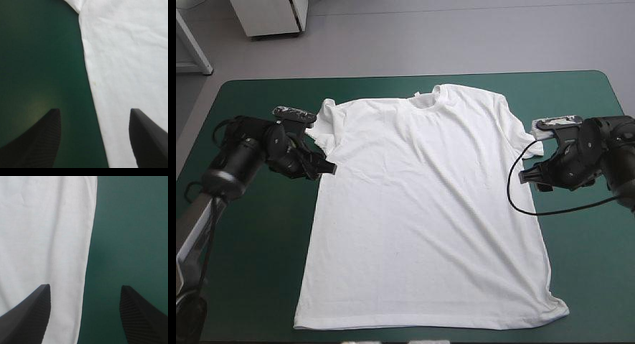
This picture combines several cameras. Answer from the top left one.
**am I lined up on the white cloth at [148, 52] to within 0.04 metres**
Nope.

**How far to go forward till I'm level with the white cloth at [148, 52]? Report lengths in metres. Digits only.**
0.131

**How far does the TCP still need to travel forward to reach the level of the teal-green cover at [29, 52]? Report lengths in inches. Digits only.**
6.0

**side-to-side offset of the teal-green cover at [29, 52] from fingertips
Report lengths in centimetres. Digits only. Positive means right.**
-9.6

